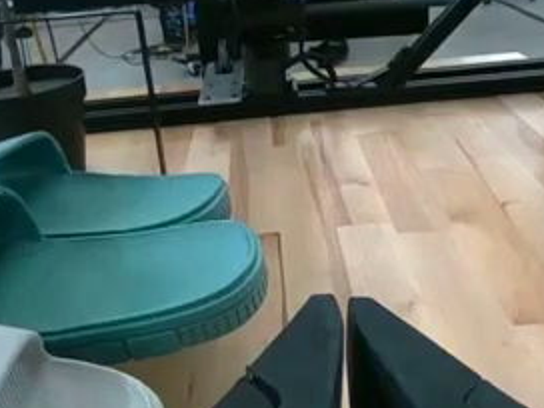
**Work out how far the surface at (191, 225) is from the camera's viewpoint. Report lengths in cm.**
35.9 cm

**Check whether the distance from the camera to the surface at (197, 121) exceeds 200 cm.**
no

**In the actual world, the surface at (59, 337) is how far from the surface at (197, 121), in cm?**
59.1 cm

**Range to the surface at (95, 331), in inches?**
10.9 in

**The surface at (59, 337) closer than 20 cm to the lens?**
no

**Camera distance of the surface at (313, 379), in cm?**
7.4 cm

